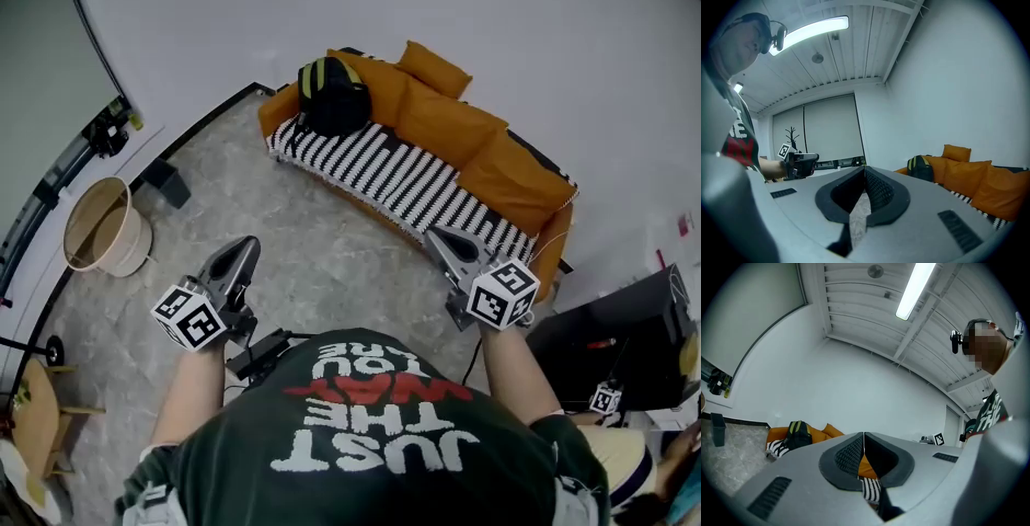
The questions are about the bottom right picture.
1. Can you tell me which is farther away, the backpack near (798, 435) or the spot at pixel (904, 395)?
The spot at pixel (904, 395).
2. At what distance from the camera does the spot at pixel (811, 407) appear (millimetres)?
1225 mm.
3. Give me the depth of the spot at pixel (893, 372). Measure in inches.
64.4 in.
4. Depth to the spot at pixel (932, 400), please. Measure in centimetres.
161.9 cm.
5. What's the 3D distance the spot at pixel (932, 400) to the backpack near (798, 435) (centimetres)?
273.7 cm.
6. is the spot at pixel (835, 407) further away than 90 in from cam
No.
